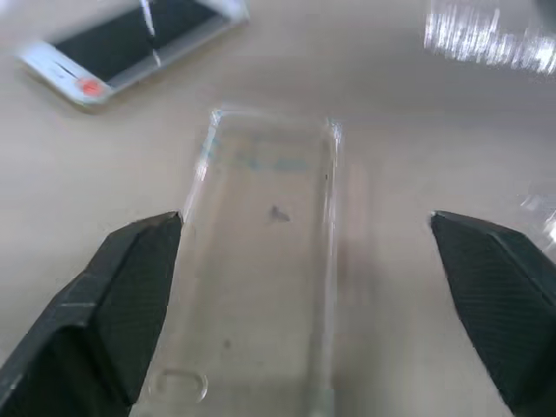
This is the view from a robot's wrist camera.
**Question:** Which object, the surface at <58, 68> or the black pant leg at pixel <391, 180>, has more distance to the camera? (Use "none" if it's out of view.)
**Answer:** none

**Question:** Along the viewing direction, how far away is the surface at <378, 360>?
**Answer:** Around 10.6 cm

